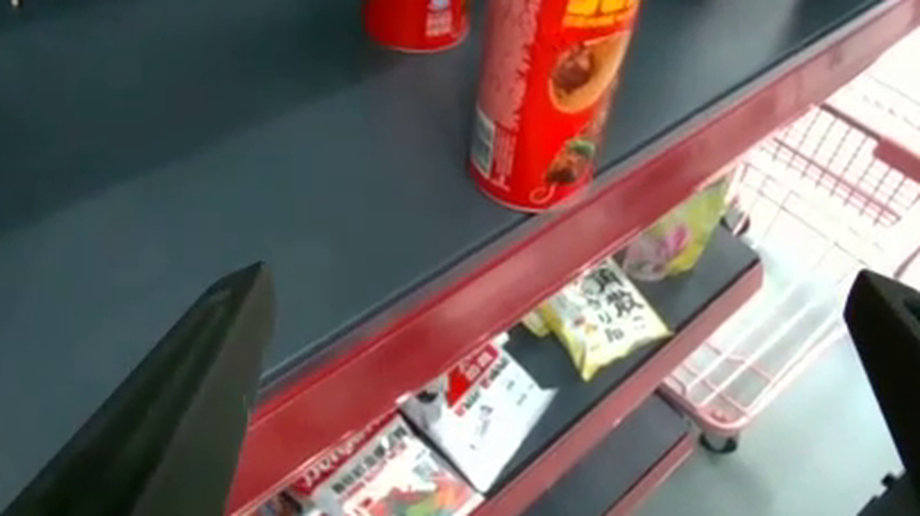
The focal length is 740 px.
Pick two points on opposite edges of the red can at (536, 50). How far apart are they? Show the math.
Actual span ≈ 6.1 cm
Edges: (489, 44), (622, 61)
Span in the image = √((622 - 489)² + (61 - 44)²) = 134 px
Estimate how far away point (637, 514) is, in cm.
135.7
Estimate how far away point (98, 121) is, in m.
0.387
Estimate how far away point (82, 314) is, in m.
0.315
